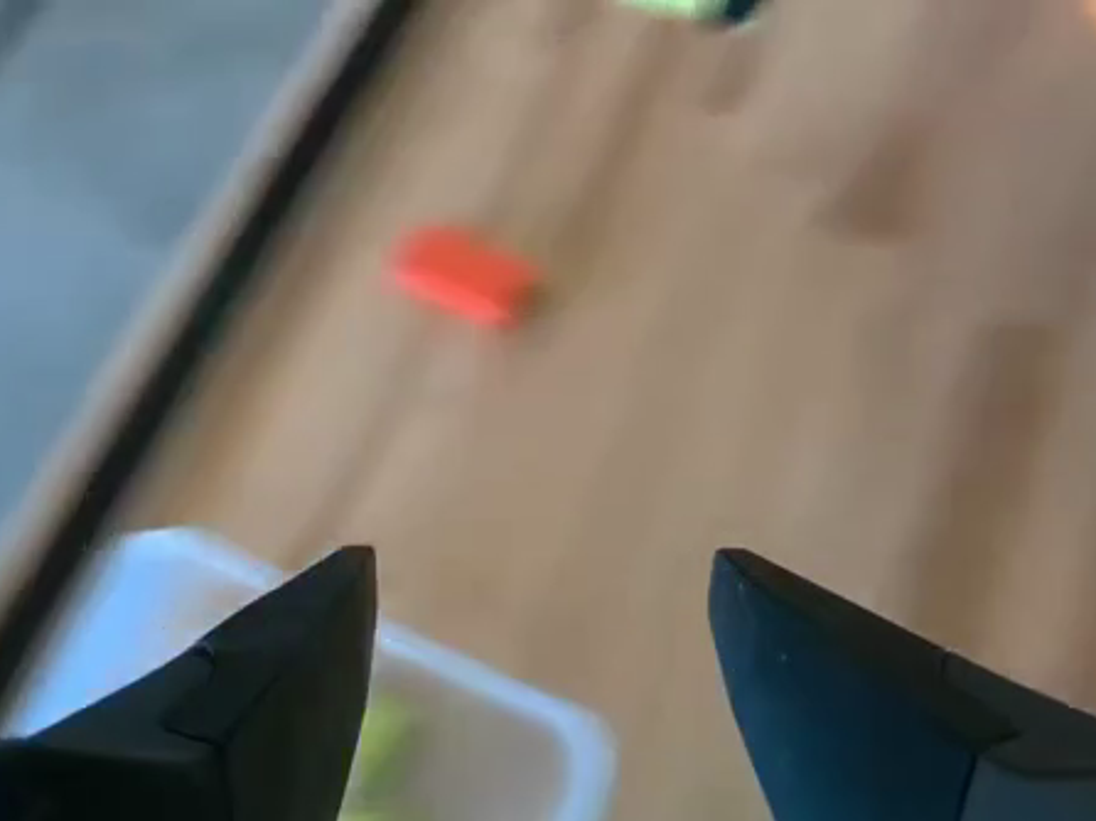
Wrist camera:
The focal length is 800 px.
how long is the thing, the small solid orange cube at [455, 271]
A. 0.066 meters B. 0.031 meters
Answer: A
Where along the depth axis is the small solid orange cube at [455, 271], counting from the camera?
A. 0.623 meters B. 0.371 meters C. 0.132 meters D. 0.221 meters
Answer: B
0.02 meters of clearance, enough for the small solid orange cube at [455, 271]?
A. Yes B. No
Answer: B
